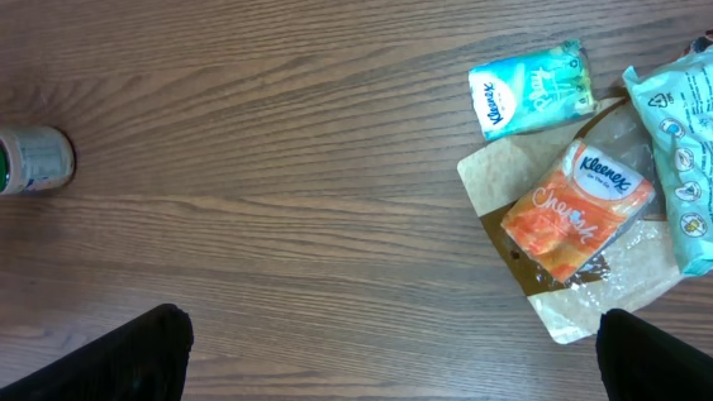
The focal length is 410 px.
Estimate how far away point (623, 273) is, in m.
0.272
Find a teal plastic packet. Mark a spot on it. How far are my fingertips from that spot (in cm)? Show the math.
Where the fingertips would meet: pixel (400, 328), depth ≈ 9.5 cm
Teal plastic packet: pixel (530, 89), depth ≈ 26.3 cm
Forward = object depth − fingertip depth = 26.3 − 9.5 = 16.8 cm
Right of the fingertips ≈ 8.2 cm
Down from the fingertips ≈ -9.2 cm
Distance = √(forward² + right² + down²) = √(16.8² + 8.2² + (-9.2)²) = 20.8 cm
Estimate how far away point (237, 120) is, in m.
0.368
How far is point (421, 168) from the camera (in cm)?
32.2
